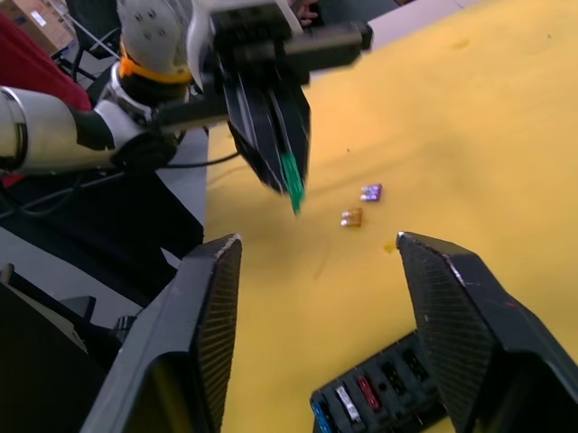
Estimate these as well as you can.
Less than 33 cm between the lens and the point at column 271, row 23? yep
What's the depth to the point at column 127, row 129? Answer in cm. Depth: 32.3 cm.
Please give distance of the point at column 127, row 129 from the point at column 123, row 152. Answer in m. ~0.023 m
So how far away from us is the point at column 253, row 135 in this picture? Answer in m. The camera is 0.142 m from the point at column 253, row 135.
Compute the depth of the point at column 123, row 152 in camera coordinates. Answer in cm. It's about 32.9 cm away.
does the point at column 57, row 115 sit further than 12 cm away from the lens yep
